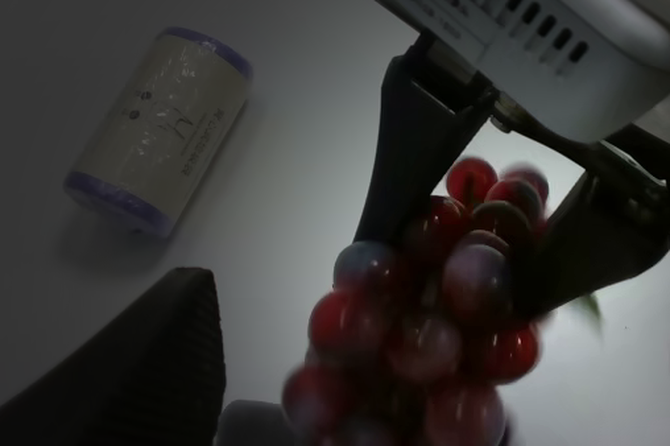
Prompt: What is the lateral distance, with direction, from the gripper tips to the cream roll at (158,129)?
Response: 151mm left

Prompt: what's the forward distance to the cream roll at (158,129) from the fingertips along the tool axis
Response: approximately 327mm

